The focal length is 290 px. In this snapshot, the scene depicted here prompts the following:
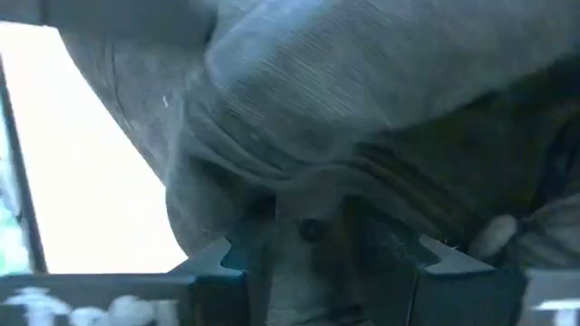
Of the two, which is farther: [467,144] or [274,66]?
[467,144]

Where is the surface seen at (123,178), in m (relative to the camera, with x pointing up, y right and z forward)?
(-0.010, -0.111, 0.195)

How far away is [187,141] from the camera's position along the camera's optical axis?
90 mm

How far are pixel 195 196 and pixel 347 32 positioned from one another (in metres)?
0.067

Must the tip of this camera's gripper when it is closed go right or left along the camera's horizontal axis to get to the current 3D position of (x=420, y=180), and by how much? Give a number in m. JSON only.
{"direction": "right", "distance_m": 0.033}

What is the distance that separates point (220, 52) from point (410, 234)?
0.228 ft

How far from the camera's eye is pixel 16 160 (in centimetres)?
26.2

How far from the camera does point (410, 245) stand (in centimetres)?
6.9

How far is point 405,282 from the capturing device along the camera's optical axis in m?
0.066

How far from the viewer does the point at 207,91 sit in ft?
0.266

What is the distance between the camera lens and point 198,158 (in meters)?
0.091

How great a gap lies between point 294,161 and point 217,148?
0.076 ft

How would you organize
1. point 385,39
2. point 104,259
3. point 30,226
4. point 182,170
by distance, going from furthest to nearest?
point 30,226
point 104,259
point 182,170
point 385,39

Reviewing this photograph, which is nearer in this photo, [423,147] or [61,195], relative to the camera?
[423,147]

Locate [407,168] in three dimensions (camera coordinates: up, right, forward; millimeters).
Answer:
(-2, 39, 97)

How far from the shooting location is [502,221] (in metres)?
0.098

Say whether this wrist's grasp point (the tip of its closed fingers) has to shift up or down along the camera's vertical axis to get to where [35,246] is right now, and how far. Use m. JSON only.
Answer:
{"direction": "down", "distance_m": 0.049}

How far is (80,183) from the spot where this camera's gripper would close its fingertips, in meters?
0.198

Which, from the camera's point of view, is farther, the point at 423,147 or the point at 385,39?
the point at 423,147

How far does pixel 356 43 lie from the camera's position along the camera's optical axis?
0.239 feet

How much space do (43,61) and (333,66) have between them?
0.299 metres

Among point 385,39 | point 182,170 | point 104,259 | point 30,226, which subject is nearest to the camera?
point 385,39

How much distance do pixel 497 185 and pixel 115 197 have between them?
0.213m

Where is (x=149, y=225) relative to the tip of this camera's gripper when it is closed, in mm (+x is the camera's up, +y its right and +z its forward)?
(-19, -97, 71)

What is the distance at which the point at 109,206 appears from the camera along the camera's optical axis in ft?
0.656

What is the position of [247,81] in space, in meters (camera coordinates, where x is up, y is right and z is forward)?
(0.021, -0.011, 0.076)
